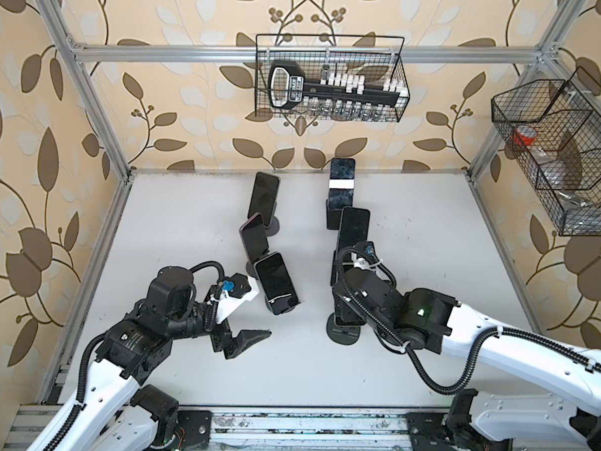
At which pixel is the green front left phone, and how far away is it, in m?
(277, 285), 0.872 m
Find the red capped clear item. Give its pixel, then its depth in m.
(524, 135), 0.894 m
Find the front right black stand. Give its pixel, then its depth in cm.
(340, 334), 84.1 cm
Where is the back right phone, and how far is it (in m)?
(342, 171), 1.033 m
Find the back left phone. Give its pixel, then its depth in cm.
(265, 190), 101.4 cm
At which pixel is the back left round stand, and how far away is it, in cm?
(272, 228), 107.5 cm
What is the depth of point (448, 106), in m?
1.068
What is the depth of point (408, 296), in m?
0.564
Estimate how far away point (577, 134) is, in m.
0.799
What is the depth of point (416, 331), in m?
0.517
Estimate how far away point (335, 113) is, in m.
0.907
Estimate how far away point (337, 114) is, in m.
0.905
